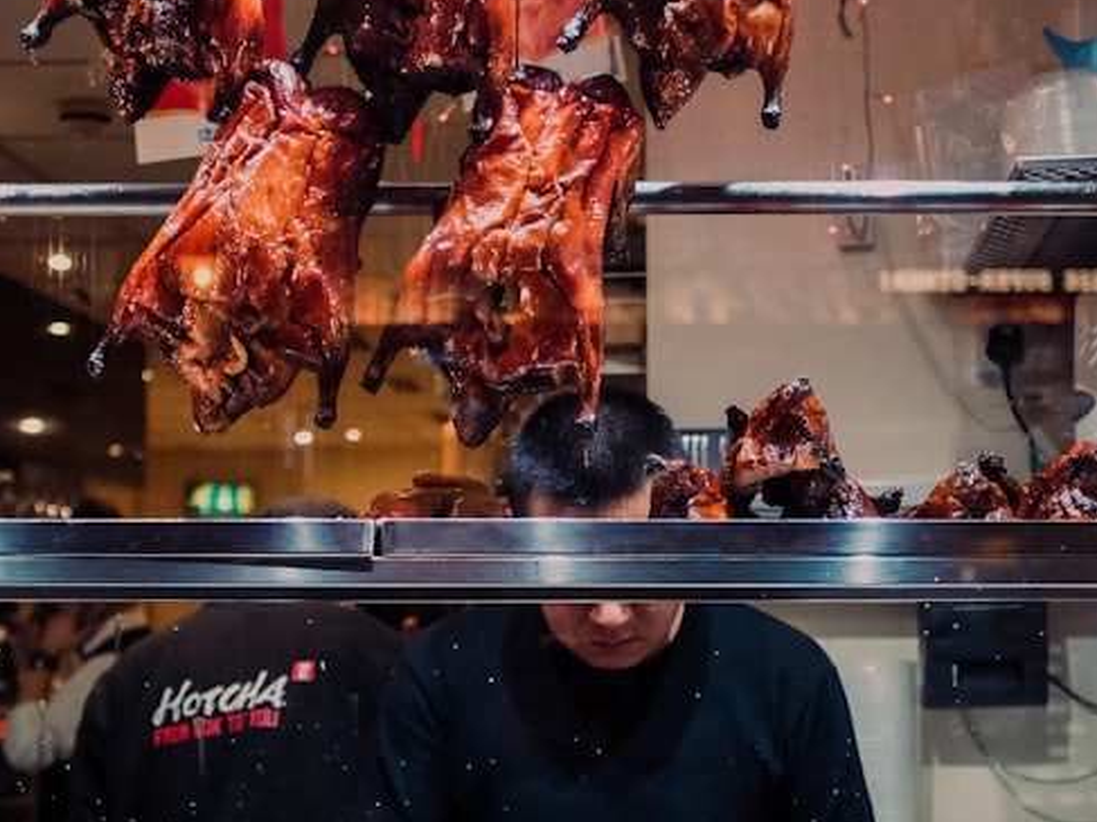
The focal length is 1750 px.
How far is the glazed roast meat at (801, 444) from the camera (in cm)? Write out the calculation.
Endpoints: (723, 490), (901, 490)
Physical span ≈ 20.9 cm
Apparent span = 901 − 723 = 178 px
Depth = focal length × physical span / apparent span = 1750 × 20.9 / 178 = 205.5 cm
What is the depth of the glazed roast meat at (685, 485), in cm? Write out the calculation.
Endpoints: (650, 496), (727, 496)
Physical span ≈ 9.1 cm
Apparent span = 727 − 650 = 77 px
Depth = focal length × physical span / apparent span = 1750 × 9.1 / 77 = 206.8 cm
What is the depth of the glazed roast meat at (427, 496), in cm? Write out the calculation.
Endpoints: (368, 501), (507, 501)
Physical span ≈ 22.5 cm
Apparent span = 507 − 368 = 139 px
Depth = focal length × physical span / apparent span = 1750 × 22.5 / 139 = 283.3 cm
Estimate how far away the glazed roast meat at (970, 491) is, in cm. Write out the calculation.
Endpoints: (901, 513), (1021, 514)
Physical span ≈ 14.0 cm
Apparent span = √((1021 − 901)² + (514 − 513)²) = 120 px
Depth = focal length × physical span / apparent span = 1750 × 14.0 / 120 = 204.2 cm
